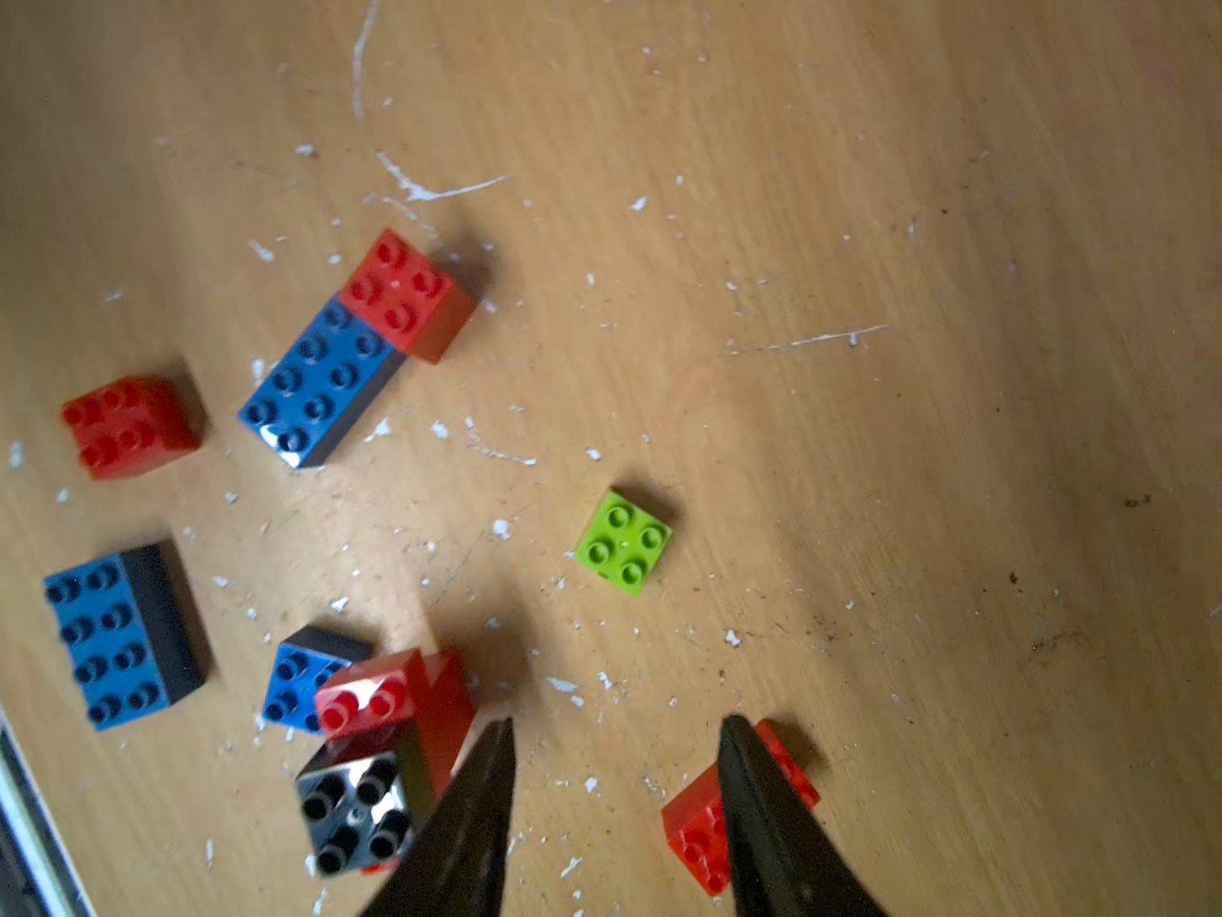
The width of the lime green square plastic brick at (626, 539) is 3 cm.
